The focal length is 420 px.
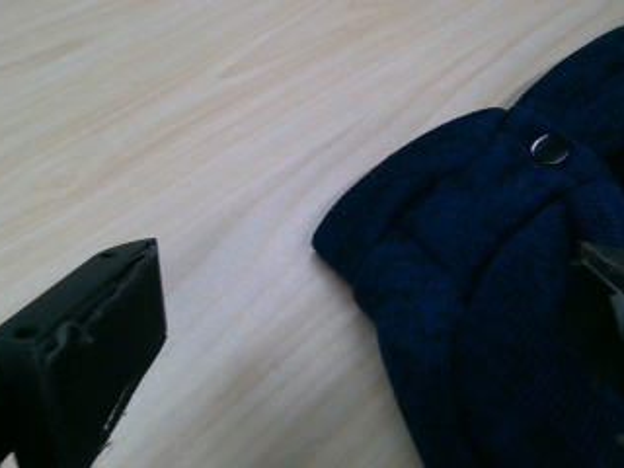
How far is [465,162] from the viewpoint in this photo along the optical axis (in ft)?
0.429

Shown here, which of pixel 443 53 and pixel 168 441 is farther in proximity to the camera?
pixel 443 53

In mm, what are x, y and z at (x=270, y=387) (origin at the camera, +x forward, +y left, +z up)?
(129, 13, -47)

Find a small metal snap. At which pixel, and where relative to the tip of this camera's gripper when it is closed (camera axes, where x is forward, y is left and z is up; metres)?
[550, 149], offset (0.019, -0.064, 0.035)

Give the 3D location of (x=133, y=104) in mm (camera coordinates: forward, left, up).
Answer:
(176, 73, 53)

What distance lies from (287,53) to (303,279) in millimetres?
107

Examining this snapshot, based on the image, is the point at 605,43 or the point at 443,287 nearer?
the point at 443,287

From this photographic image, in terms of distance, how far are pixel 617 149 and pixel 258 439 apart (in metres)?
0.146

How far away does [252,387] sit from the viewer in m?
0.129

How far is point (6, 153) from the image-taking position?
164 mm

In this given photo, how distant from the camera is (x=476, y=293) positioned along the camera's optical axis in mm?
113

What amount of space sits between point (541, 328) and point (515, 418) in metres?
0.023

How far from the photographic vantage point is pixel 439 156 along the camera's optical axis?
13.1 cm

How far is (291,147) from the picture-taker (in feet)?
0.549

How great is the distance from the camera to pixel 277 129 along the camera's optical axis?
0.561 ft

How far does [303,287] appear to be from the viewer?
0.143 m
